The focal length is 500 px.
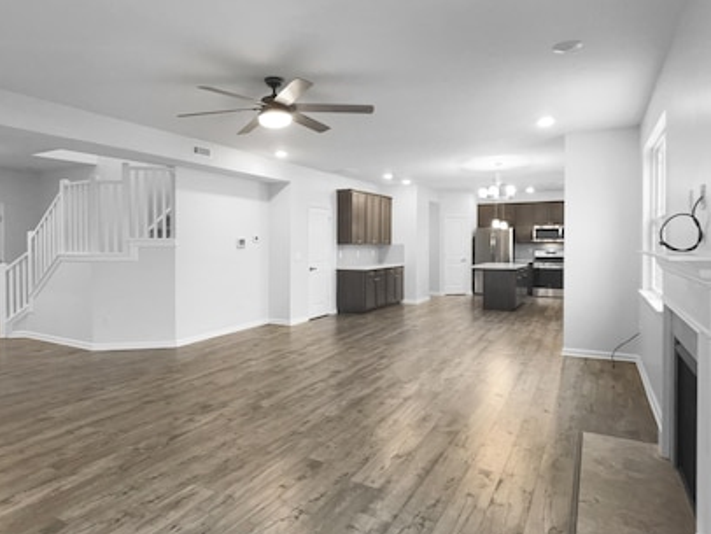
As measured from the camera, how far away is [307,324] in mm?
8254

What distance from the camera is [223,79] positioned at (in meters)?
4.00

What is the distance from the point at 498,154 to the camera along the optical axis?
291 inches

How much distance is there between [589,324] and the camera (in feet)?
19.8

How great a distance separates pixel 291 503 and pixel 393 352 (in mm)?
3739

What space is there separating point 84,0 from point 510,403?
13.6ft

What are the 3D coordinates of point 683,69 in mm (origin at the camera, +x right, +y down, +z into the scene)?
(1853, -1122, 3024)

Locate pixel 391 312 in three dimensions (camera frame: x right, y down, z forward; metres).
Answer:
(0.65, 0.88, 9.64)

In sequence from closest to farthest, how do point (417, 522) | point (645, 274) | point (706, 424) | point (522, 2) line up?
point (706, 424) → point (417, 522) → point (522, 2) → point (645, 274)

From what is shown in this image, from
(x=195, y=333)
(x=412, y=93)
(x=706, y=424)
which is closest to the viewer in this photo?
(x=706, y=424)

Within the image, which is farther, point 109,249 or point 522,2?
point 109,249

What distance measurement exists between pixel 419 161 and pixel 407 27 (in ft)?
16.1

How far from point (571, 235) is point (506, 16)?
3551mm

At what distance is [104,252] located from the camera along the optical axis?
242 inches

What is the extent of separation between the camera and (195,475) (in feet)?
9.24

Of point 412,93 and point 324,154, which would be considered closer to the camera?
point 412,93

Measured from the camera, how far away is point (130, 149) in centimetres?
535

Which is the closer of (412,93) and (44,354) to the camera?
(412,93)

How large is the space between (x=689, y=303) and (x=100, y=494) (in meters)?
3.10

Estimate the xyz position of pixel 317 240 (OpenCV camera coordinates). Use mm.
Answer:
(-705, -463, 8986)

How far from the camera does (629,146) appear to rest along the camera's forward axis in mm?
5688

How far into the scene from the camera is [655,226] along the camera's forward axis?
4591mm

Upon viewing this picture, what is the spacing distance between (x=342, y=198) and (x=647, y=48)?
251 inches
